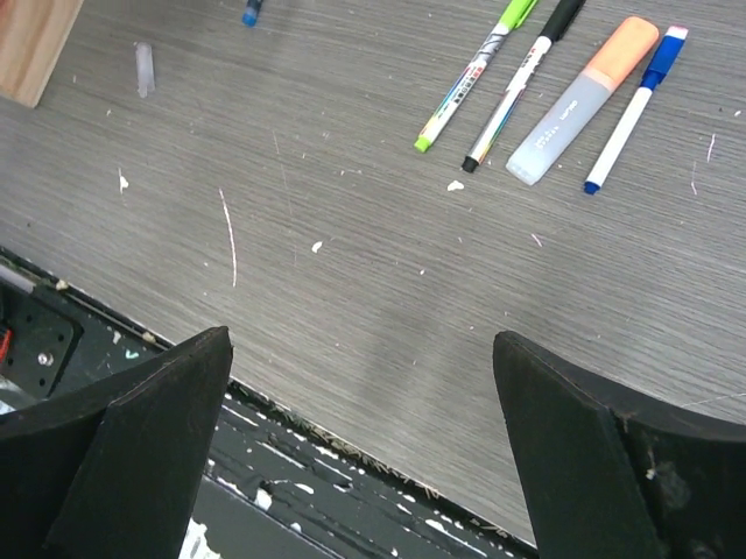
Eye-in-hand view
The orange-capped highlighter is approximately 23 millimetres in width.
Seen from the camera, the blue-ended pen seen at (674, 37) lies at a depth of 272 millimetres.
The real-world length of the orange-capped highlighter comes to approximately 117 millimetres.
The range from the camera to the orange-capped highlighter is 274 millimetres.
